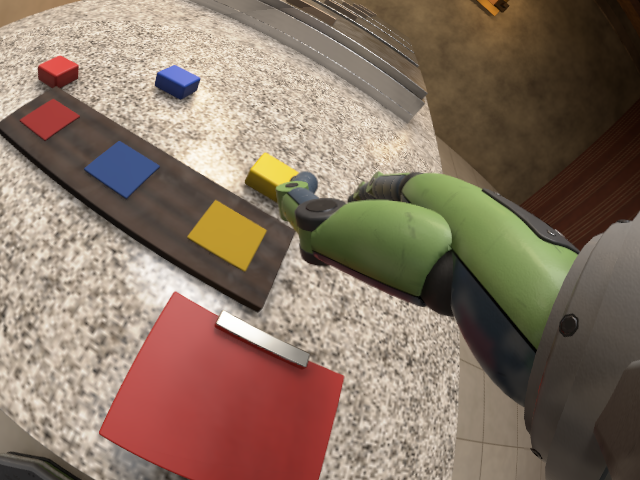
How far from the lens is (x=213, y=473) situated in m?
0.16

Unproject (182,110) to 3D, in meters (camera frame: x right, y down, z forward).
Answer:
(-0.255, -0.240, 0.473)

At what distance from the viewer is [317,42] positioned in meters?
0.90

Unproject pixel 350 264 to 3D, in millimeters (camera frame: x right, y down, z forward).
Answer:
(10, 8, 96)

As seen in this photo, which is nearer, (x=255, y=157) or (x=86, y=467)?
(x=86, y=467)

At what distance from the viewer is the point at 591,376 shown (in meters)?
0.03

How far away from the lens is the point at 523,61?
322.0 centimetres

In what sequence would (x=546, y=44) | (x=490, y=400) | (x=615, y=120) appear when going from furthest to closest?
(x=615, y=120) > (x=546, y=44) > (x=490, y=400)

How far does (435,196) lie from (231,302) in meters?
0.30

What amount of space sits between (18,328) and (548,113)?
581.1 centimetres

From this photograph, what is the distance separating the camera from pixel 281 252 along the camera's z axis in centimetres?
39.8

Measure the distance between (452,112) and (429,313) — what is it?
475.0 cm

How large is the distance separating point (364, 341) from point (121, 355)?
1.030 ft

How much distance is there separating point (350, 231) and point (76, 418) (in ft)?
1.01

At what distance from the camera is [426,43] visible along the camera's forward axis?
3564 mm

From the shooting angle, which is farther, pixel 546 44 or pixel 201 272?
pixel 546 44

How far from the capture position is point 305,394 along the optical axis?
24.0 cm

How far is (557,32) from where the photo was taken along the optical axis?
2.66m

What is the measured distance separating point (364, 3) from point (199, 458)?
16.077 ft

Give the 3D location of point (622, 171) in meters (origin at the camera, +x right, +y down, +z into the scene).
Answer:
(4.753, -1.076, 2.817)

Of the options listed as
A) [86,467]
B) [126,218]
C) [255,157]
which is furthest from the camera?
[255,157]

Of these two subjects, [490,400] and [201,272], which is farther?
[490,400]

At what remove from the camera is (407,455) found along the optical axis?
1.070 feet
